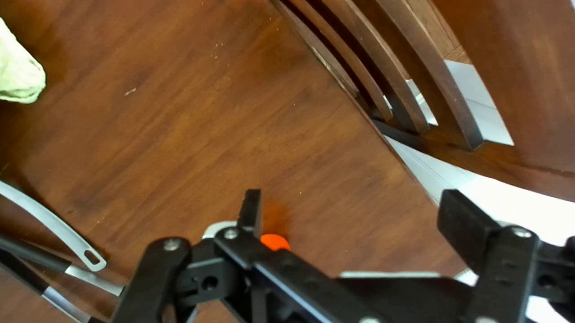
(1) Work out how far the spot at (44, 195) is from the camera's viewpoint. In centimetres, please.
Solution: That's 41 centimetres.
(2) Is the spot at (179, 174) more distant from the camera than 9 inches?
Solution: Yes.
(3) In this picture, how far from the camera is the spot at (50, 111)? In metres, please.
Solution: It's roughly 0.37 metres from the lens.
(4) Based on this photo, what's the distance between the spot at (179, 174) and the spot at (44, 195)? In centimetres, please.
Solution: Just about 17 centimetres.
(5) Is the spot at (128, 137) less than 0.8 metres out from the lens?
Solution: Yes.
